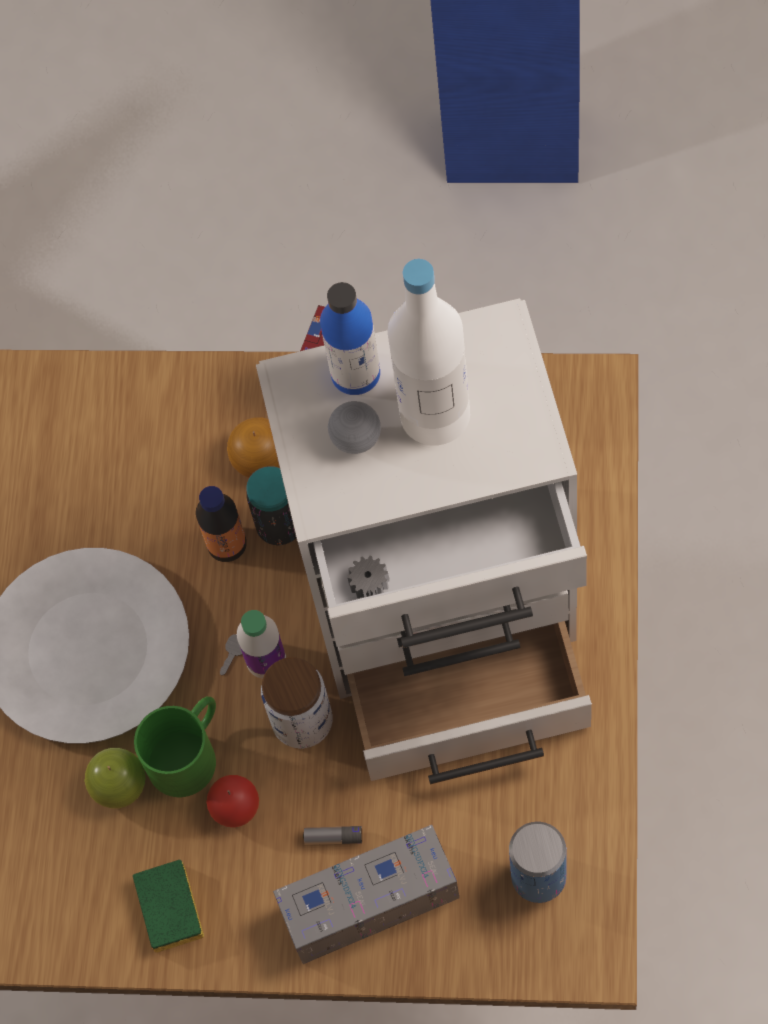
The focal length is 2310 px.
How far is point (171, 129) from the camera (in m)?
4.186
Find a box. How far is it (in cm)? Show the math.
Location: (367, 894)
Edge pixels: (288, 927), (447, 860)
Span in the image = √((447 − 288)² + (927 − 860)²) = 173 px
Actual span ≈ 20.2 cm
Distance = focal length × actual span / span in the image = 2310 × 20.2 / 173 = 269.7 cm
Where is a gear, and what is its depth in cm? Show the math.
Location: (368, 577)
Edge pixels: (348, 580), (387, 571)
Span in the image = √((387 − 348)² + (580 − 571)²) = 40 px
Actual span ≈ 4.4 cm
Distance = focal length × actual span / span in the image = 2310 × 4.4 / 40 = 254.1 cm
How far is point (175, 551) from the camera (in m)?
2.986
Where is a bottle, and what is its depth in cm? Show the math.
Location: (259, 642)
Edge pixels: (241, 649), (279, 636)
Span in the image = √((279 − 241)² + (649 − 636)²) = 40 px
Actual span ≈ 4.9 cm
Distance = focal length × actual span / span in the image = 2310 × 4.9 / 40 = 283.0 cm
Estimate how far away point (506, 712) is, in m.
2.848
